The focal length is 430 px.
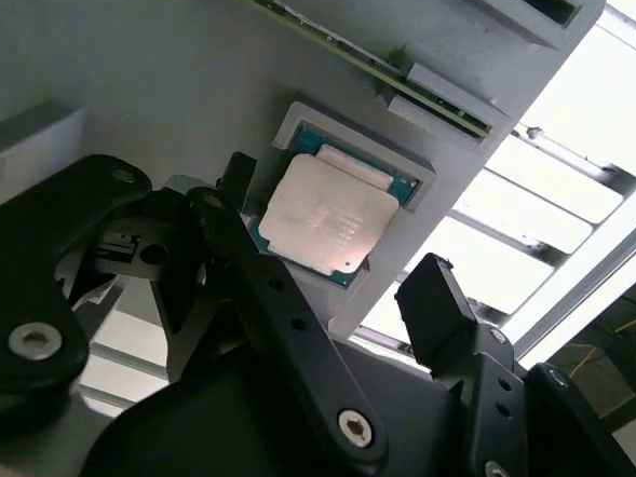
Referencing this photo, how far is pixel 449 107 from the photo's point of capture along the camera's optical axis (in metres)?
0.131

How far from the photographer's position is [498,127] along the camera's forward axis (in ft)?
0.502

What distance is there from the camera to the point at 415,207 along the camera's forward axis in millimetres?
159

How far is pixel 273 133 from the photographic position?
15.8 centimetres

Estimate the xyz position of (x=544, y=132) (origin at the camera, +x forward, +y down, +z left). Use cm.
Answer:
(16.2, -4.0, -8.6)

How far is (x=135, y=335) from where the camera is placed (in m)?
0.224

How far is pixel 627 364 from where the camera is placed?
3.904ft

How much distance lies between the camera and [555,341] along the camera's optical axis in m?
0.216

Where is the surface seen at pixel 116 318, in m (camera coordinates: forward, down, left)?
(0.218, 0.042, 0.105)

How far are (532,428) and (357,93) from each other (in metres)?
0.113

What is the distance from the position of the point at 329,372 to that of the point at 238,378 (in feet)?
0.049

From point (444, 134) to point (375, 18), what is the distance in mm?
44

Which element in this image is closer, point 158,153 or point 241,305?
point 241,305

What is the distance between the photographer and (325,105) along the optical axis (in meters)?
0.152

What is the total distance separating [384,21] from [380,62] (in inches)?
0.51

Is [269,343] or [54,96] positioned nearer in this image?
[269,343]

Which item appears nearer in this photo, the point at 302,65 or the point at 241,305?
the point at 241,305

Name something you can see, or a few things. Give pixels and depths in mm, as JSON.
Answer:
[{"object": "thin green memory stick", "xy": [397, 80], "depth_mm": 124}, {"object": "cpu", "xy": [326, 213], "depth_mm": 158}]
